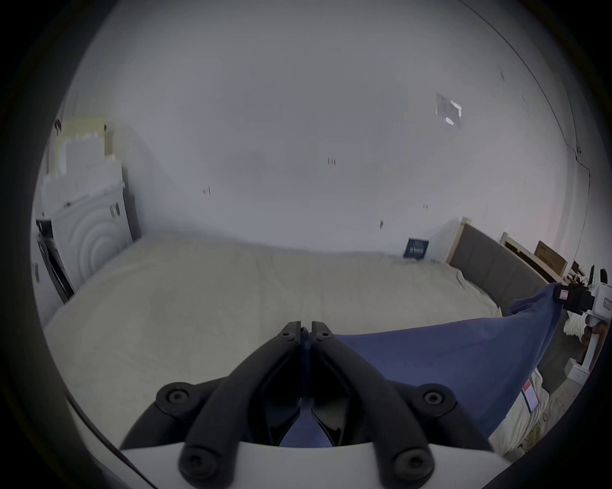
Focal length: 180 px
- If I'm looking through this camera, how far away is the surface at (360, 176) (centimeters)?
- 86.0 centimetres
- Distance of the surface at (187, 300) from the lens (centimeters)?
- 51.7 centimetres
- If you measured straight from the surface at (379, 161) to the surface at (209, 270) with a ruler, what would you get (centimeters)?
- 96.1 centimetres
- Could you estimate how far the surface at (288, 276) is from the camera (centimeters)?
- 73.8 centimetres
- how far away is the surface at (281, 184) from the surface at (360, 176)
Report lengths in centimeters.
- 40.5 centimetres
